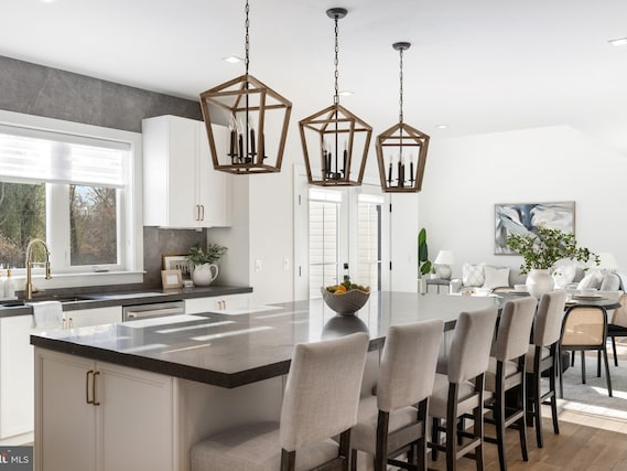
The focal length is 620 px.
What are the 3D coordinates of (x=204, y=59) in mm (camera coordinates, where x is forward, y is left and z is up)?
(4425, 778, 1257)

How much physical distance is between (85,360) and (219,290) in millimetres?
2859

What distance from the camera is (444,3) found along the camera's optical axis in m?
3.41

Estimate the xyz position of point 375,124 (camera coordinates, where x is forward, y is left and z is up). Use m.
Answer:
(7.05, -0.70, 1.26)

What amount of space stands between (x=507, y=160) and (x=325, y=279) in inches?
229

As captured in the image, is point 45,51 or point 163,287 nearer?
point 45,51

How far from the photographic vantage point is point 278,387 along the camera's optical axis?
2.70 metres

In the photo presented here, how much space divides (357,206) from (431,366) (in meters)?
4.62

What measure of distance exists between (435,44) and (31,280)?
10.9 ft

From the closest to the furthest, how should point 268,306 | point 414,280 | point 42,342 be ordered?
point 42,342, point 268,306, point 414,280

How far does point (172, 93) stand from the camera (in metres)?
5.53

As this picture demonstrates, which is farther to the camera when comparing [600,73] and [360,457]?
[600,73]

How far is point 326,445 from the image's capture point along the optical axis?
2.23 metres

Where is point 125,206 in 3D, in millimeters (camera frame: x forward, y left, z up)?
(5326, 1618, 246)

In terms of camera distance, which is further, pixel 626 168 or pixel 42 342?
pixel 626 168

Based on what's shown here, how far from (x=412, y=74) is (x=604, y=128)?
3508mm

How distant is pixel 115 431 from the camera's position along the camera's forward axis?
2.35m

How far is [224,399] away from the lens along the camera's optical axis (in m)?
2.37

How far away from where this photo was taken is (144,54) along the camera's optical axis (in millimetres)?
4336

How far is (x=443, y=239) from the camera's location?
11719 millimetres

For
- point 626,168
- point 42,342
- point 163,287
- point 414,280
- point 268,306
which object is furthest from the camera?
point 626,168

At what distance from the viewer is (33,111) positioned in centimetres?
459

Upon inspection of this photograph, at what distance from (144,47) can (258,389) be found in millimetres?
2645
